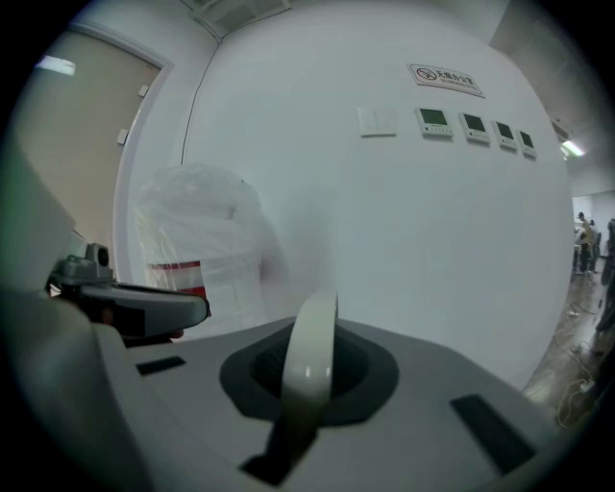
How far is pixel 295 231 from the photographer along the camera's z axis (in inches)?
14.29

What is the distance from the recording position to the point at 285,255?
0.376 metres

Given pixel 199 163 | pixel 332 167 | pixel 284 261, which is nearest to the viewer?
pixel 199 163

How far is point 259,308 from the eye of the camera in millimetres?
313

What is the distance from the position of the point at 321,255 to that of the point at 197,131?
81.6 centimetres

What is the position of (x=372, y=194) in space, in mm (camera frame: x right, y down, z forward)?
(140, -114, 302)

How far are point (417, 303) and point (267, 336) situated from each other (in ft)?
1.187

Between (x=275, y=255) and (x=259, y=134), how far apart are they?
38.2 centimetres

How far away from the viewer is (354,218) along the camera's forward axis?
1.046 ft

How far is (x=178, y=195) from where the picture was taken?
0.164m

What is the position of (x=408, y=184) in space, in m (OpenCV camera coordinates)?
(0.222, -0.135, 0.275)

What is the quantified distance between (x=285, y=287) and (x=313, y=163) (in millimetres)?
333

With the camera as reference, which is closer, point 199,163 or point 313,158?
point 199,163

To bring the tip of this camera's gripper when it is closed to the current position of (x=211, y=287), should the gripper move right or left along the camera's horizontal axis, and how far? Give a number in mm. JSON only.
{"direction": "left", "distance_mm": 155}

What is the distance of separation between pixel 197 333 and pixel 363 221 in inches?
15.64

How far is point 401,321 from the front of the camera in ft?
0.974

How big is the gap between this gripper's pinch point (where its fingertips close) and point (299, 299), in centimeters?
28.4

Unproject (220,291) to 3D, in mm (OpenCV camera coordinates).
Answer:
(-153, 80, 219)

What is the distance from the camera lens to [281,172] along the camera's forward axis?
36.4 centimetres

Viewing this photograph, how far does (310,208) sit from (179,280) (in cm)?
30.4

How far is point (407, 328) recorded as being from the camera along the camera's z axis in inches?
11.49

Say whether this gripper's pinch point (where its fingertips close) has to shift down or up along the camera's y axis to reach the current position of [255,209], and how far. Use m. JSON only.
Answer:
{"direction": "up", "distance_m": 0.119}

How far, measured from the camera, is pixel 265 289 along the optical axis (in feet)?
1.323

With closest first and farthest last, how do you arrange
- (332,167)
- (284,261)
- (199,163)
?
(199,163) < (332,167) < (284,261)

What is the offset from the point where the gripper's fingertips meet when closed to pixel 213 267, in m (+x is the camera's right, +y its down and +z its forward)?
(-0.151, -0.016, 0.104)

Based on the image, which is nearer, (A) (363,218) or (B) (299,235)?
(A) (363,218)

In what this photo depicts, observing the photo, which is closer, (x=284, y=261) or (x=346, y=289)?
(x=346, y=289)
